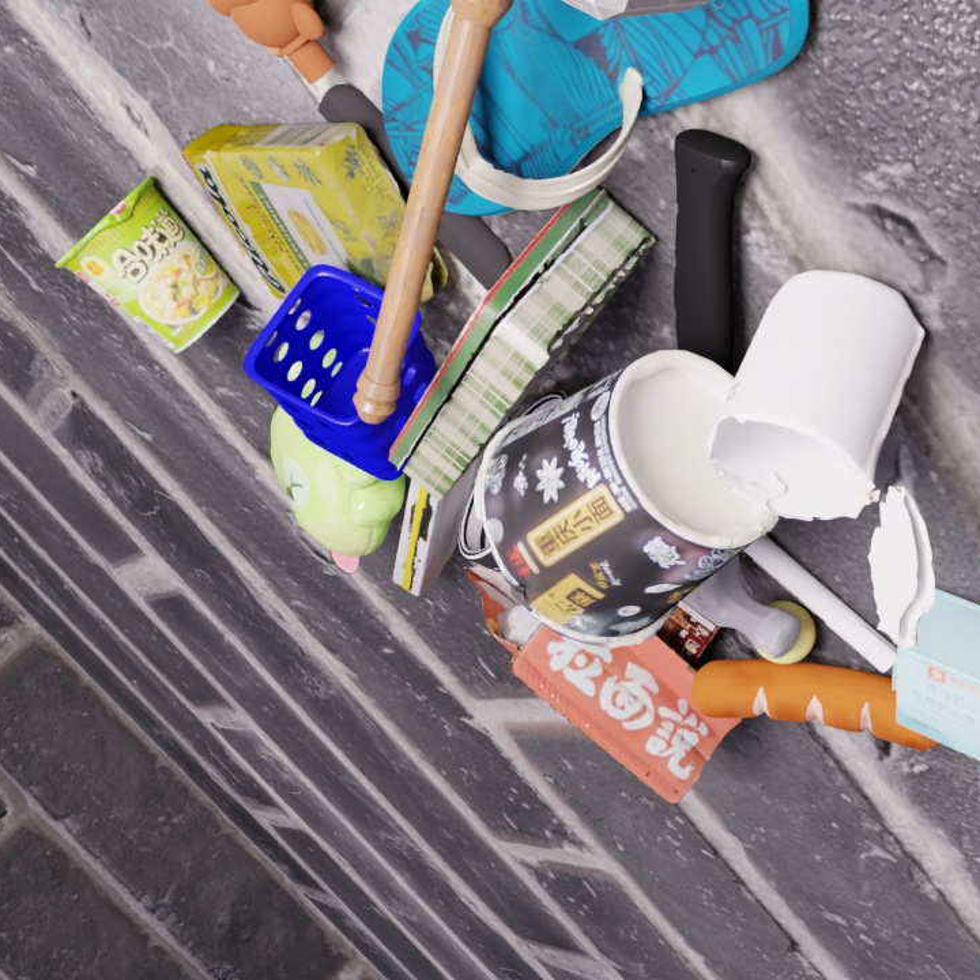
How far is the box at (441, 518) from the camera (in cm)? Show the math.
Opposite edges: (476, 457), (414, 596)
Physical size across the view: about 11.7 cm
Size in the image = sqrt((476 - 414)^2 + (596 - 457)^2) = 152 px
Focal length: about 1250 px
Depth = focal length * physical size / size in the image = 1250 * 11.7 / 152 = 96.2 cm
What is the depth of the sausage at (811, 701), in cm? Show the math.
Opposite edges: (692, 706), (938, 744)
Physical size across the view: about 15.8 cm
Size in the image = sqrt((938 - 692)^2 + (744 - 706)^2) = 249 px
Depth = focal length * physical size / size in the image = 1250 * 15.8 / 249 = 79.3 cm
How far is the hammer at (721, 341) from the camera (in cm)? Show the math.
Opposite edges: (687, 130), (761, 658)
Physical size across the view: about 29.3 cm
Size in the image = sqrt((761 - 687)^2 + (658 - 130)^2) = 533 px
Depth = focal length * physical size / size in the image = 1250 * 29.3 / 533 = 68.7 cm
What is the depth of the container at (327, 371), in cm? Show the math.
Opposite edges: (270, 318), (416, 406)
Physical size across the view: about 10.6 cm
Size in the image = sqrt((416 - 270)^2 + (406 - 318)^2) = 170 px
Depth = focal length * physical size / size in the image = 1250 * 10.6 / 170 = 77.9 cm
